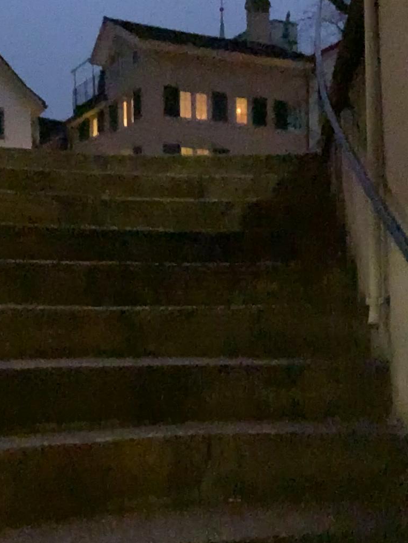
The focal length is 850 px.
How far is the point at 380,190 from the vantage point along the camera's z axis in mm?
2401

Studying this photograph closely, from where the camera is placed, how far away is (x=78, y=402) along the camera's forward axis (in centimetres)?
230

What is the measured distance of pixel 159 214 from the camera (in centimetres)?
358

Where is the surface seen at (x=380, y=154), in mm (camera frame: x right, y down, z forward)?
(481, -321, 2391)

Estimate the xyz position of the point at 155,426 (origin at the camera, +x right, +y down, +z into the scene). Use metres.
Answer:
(-0.13, 0.40, 2.20)

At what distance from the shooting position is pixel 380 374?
2539 mm

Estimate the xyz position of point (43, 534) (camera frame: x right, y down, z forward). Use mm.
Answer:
(-329, 540, 1711)

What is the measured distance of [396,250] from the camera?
230 centimetres

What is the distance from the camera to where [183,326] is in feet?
9.09

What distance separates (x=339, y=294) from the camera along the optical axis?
3063 millimetres

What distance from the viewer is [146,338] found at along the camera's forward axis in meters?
2.66

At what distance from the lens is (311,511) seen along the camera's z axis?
1.96 m
